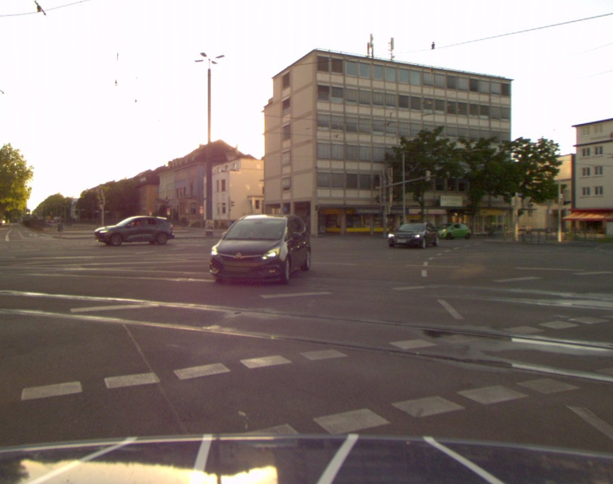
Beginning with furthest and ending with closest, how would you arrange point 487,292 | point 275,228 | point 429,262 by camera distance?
point 429,262, point 275,228, point 487,292

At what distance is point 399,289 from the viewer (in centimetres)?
1050

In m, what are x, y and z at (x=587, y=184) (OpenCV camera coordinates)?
(38.63, -8.53, 72.69)

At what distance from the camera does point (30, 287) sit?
880 centimetres

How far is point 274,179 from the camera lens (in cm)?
5429

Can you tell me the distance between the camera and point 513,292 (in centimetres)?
1070

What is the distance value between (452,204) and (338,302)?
48569 millimetres

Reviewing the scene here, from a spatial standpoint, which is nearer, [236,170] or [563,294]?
[563,294]

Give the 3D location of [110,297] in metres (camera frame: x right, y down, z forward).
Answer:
(-3.98, 1.14, 8.11)

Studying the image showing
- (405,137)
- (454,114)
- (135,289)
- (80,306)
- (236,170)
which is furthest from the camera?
(236,170)

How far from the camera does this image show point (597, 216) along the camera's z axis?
226 feet

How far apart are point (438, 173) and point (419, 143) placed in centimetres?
374

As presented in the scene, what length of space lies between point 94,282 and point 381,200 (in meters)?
38.8

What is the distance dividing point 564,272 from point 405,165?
35.0 metres

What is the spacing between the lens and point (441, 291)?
10.4 metres

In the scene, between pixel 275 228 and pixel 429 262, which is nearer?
pixel 275 228

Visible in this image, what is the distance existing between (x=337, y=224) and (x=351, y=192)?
3942mm

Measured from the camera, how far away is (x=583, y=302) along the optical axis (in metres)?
9.72

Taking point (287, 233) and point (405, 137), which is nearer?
point (287, 233)

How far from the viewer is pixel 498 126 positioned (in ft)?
197

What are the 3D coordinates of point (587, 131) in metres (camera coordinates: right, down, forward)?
(38.77, -16.18, 72.50)

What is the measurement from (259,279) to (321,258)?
835cm

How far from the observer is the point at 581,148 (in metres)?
73.0
